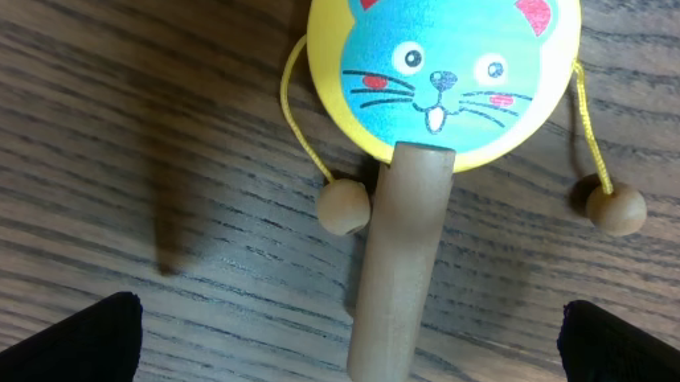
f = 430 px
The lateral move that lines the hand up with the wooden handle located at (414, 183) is 1.3 cm to the right.
